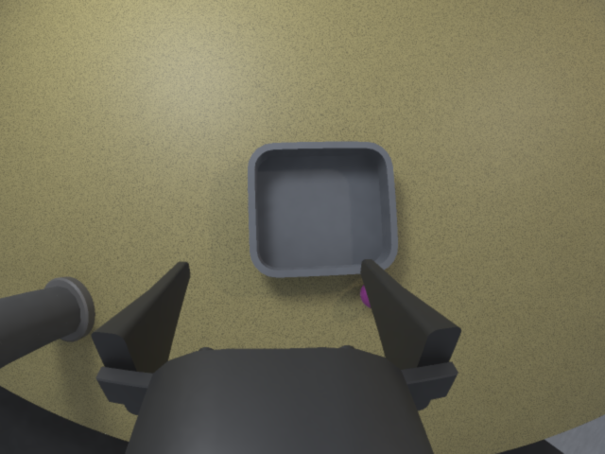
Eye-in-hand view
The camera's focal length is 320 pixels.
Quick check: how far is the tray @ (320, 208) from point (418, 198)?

Approximately 13 cm

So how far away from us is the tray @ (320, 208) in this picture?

Approximately 37 cm

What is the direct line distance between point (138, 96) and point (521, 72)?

Approximately 61 cm

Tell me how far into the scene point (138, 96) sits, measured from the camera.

Approximately 36 cm

